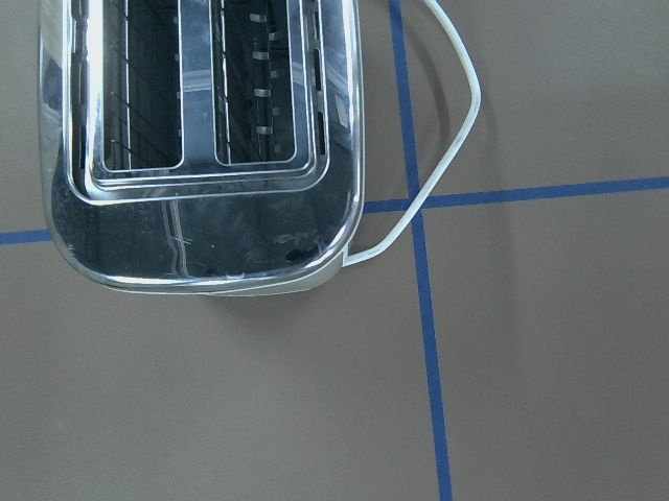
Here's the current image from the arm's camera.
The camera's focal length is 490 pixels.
Question: Find the chrome toaster. Give the pixel, then the depth in cm. Answer "null" if you can't see it.
Answer: (200, 136), 22.4 cm

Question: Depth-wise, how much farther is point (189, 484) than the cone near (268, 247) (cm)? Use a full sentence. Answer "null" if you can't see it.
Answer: null

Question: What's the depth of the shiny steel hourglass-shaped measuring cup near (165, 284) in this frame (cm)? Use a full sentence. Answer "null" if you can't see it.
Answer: null

Question: Point (95, 382) to point (189, 324), how far (cm)? Use a full sentence.
Answer: A string stretched from point (95, 382) to point (189, 324) would measure 9.0 cm.

Question: How far does the camera sit from point (517, 244) (cm)? Use a full sentence.
Answer: In this image, the depth of point (517, 244) is roughly 40.3 cm.

